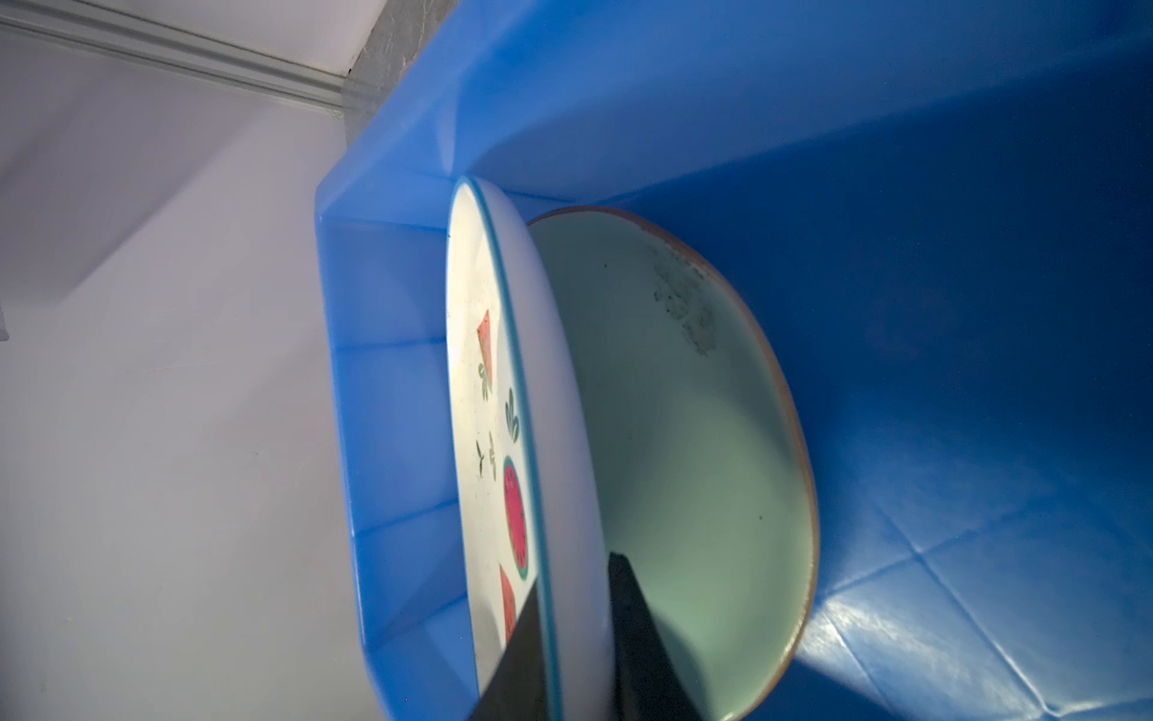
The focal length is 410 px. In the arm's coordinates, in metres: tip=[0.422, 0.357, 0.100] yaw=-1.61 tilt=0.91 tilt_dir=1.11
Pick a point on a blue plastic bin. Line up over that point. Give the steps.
Blue plastic bin: at (898, 158)
Going straight down, the gripper lands at: (712, 497)
Error right in the image ≈ 0.037 m
Error up in the image ≈ 0.093 m
Image right, in the arm's axes = (cos(yaw), sin(yaw)) = (cos(-1.61), sin(-1.61)) = (-0.039, -0.999)
Image up, in the arm's axes = (-sin(yaw), cos(yaw)) = (0.999, -0.039)
Move = error right × image right + error up × image up = 0.037 × (-0.039, -0.999) + 0.093 × (0.999, -0.039) = (0.091, -0.041) m
Target = tip + move = (0.422, 0.357) + (0.091, -0.041) = (0.513, 0.316) m
Distance to move = √(0.091² + (-0.041)²) = 0.100 m
Lined up already (within 0.02 m)? 0.100 ≥ 0.02, so no
